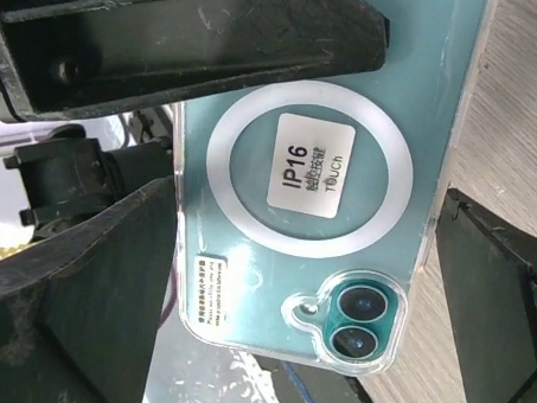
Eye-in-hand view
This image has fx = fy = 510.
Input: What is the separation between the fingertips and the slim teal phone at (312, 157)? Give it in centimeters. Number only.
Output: 2.0
